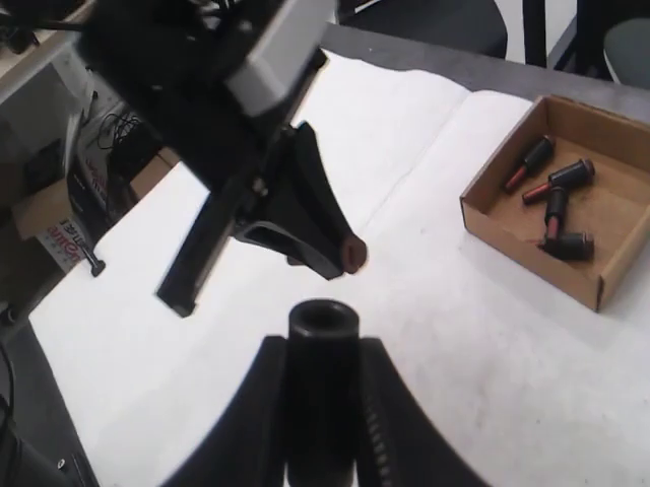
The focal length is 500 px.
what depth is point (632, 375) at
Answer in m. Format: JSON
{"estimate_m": 0.356}
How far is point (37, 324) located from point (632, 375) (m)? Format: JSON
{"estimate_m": 0.641}
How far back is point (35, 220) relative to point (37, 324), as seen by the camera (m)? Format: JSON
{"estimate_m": 0.781}
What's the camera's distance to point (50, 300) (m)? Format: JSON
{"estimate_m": 0.653}
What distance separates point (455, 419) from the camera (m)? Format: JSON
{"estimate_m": 0.383}
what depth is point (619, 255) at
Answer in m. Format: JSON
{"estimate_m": 0.380}
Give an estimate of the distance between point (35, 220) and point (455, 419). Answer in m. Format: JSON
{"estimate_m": 1.390}
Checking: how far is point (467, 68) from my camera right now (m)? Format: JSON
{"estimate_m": 0.661}
